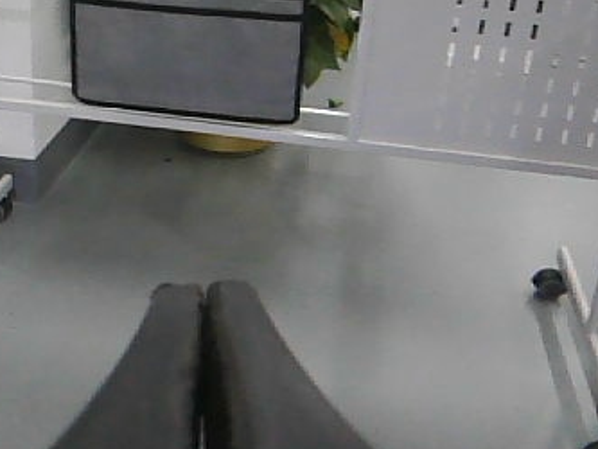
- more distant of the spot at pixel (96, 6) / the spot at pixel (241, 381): The spot at pixel (96, 6).
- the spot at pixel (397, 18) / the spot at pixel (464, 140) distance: 0.24 m.
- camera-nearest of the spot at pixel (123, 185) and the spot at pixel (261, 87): The spot at pixel (261, 87).
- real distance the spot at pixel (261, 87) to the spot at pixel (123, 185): 0.81 m.
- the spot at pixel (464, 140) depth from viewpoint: 1.51 m.
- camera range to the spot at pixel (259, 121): 1.52 m.
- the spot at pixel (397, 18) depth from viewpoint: 1.42 m.
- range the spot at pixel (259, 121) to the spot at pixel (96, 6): 0.34 m.
